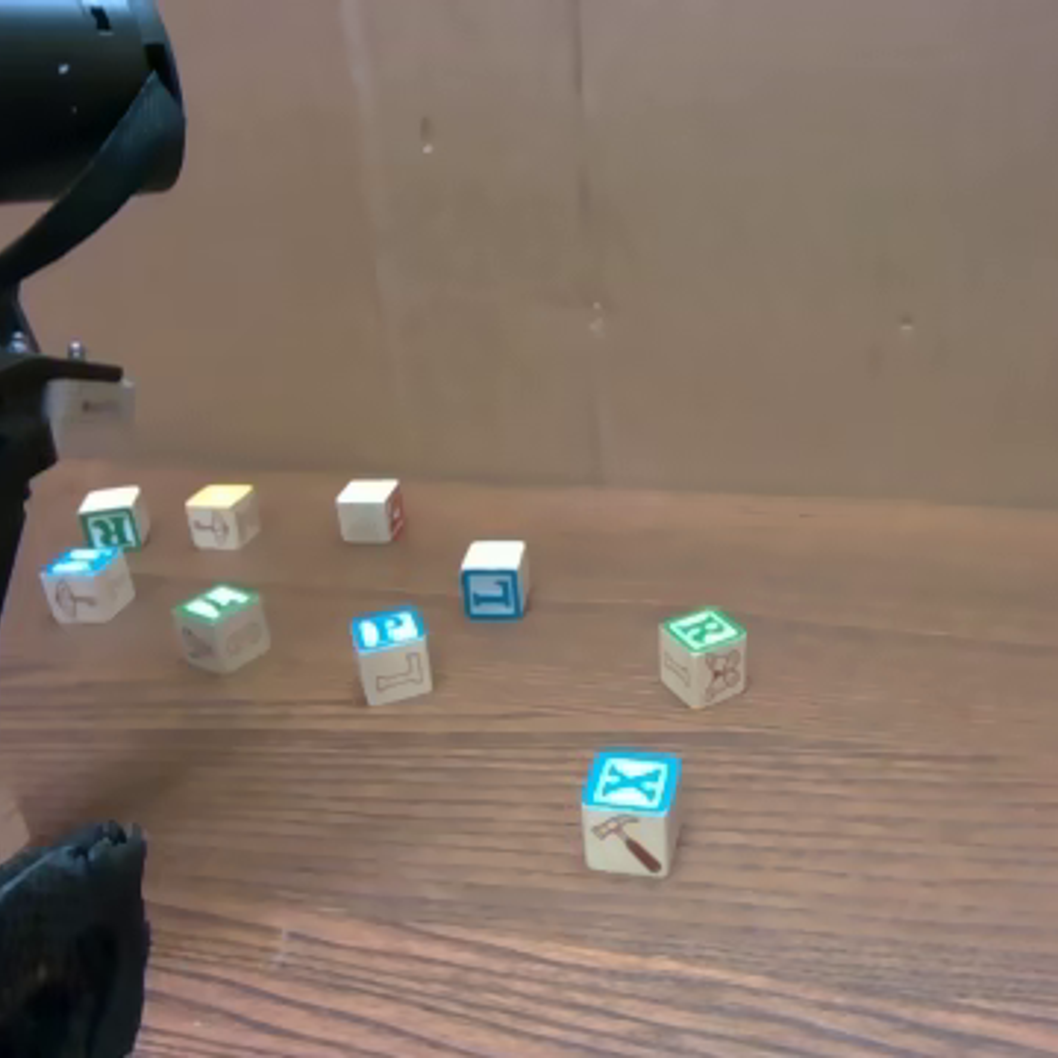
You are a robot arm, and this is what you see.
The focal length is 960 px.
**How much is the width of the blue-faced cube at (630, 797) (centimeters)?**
Around 3.3 centimeters

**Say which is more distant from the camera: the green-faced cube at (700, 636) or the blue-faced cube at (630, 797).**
The green-faced cube

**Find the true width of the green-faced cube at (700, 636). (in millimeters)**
Around 38 millimeters

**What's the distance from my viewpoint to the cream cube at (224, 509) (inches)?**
Around 22.2 inches

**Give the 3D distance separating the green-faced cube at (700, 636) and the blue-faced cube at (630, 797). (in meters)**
Around 0.108 meters

